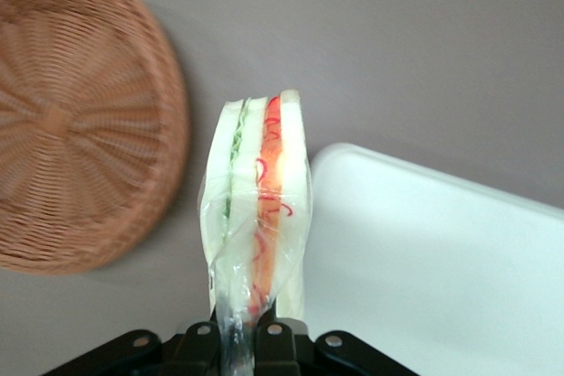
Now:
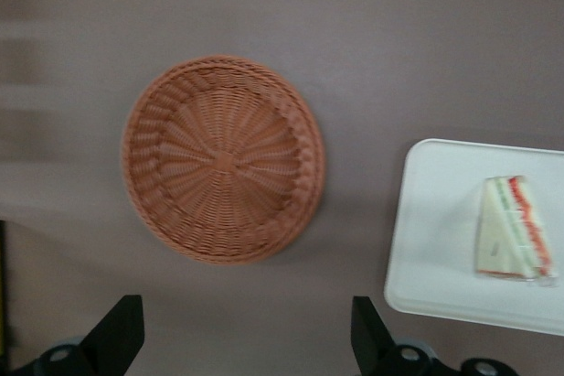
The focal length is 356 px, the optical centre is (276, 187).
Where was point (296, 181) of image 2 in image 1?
[151, 168]
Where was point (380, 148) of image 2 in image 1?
hidden
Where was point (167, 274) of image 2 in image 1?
out of view
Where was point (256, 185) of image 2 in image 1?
[96, 163]
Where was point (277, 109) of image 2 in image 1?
[141, 58]
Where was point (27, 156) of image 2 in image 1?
out of view
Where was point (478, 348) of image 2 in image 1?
out of view
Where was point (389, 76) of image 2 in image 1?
[308, 45]
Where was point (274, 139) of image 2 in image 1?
[131, 102]
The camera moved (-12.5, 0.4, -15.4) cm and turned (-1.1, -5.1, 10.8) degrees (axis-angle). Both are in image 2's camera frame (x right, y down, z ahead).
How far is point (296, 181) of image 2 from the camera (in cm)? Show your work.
Match in image 1: (151, 168)
Lens distortion: small
Corrected for the turn = (151, 168) rotated by (1.1, 5.1, -10.8) degrees = (183, 182)
Parallax in x = 183 - 296 = -113 px
Pixels from centre = 183 - 276 = -93 px
Depth = (focal length * move right - pixels from centre * move ahead) / parallax = (356 * (-12.5) - (-93) * (-15.4)) / (-113) = (-4450 - 1432.2) / (-113) = -5882.2 / (-113) = 52.1 cm
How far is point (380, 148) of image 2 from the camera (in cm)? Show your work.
Match in image 1: hidden, so can't triangulate
Depth ≈ 51.4 cm
